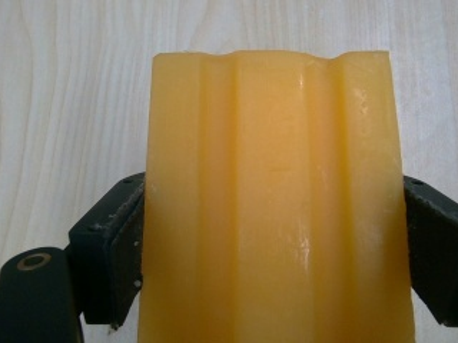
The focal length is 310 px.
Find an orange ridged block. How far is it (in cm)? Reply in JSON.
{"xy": [276, 255], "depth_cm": 7.5}
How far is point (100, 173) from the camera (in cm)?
17.9
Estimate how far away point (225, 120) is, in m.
0.081
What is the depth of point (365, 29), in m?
0.186
